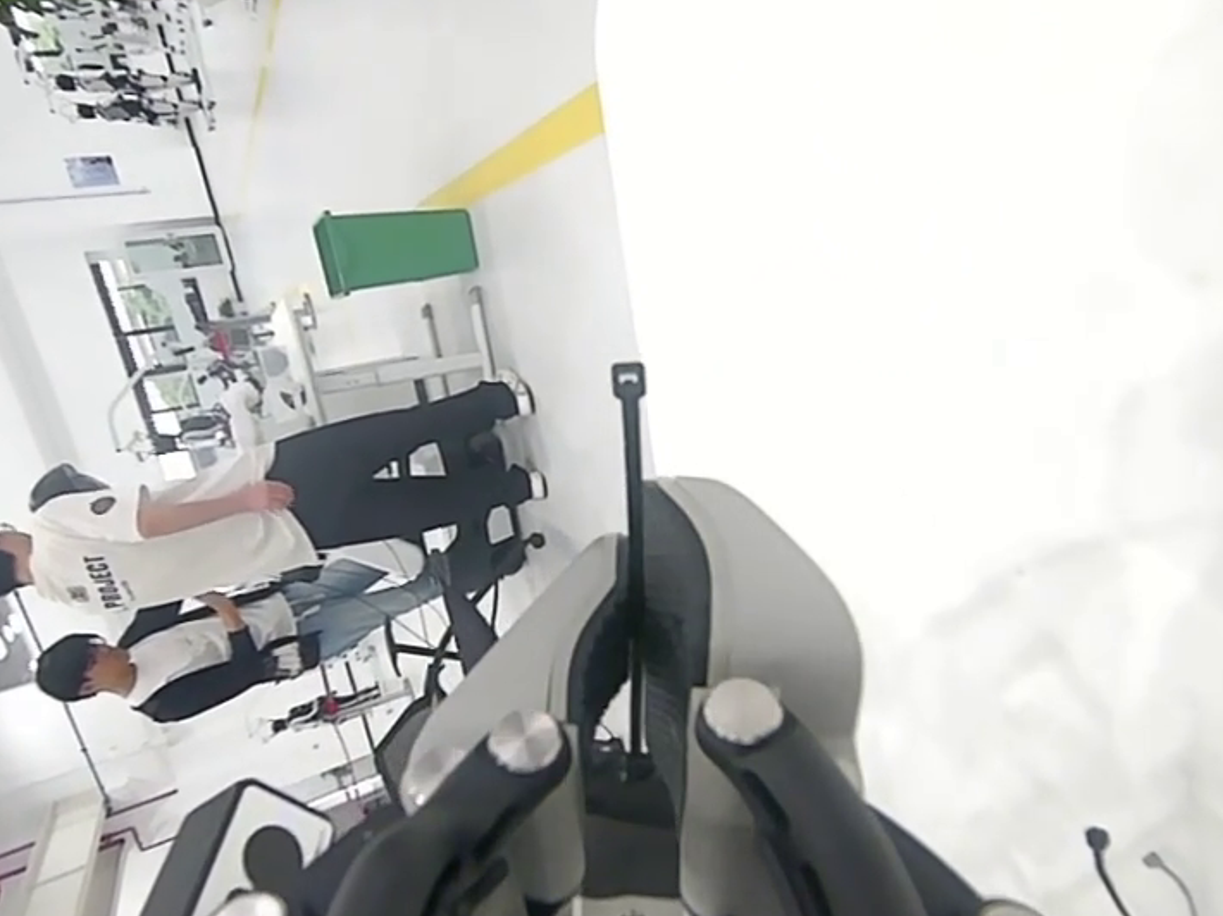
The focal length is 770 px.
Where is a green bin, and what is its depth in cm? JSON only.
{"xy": [422, 243], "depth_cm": 245.8}
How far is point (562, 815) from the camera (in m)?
0.086
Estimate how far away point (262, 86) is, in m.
4.706
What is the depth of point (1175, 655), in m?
0.205
